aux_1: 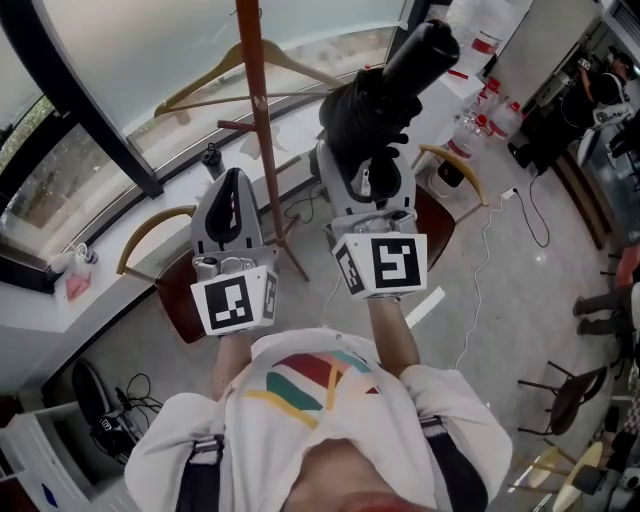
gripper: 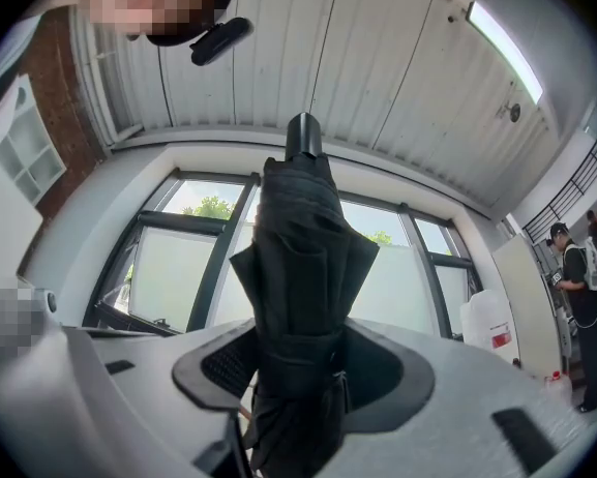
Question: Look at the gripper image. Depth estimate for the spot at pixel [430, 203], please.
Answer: 5.0 ft.

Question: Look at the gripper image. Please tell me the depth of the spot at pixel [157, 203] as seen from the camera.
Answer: 3.9 ft.

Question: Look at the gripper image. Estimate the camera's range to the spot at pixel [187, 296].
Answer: 3.0 ft.

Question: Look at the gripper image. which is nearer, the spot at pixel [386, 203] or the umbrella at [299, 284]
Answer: The umbrella at [299, 284].

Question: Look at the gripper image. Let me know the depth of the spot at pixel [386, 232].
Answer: 4.7 ft.

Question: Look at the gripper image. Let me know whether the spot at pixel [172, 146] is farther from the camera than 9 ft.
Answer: No.

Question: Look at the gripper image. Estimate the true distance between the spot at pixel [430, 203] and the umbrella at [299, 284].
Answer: 7.1 ft.

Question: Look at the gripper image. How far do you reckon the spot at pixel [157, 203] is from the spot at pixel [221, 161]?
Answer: 2.5 ft.

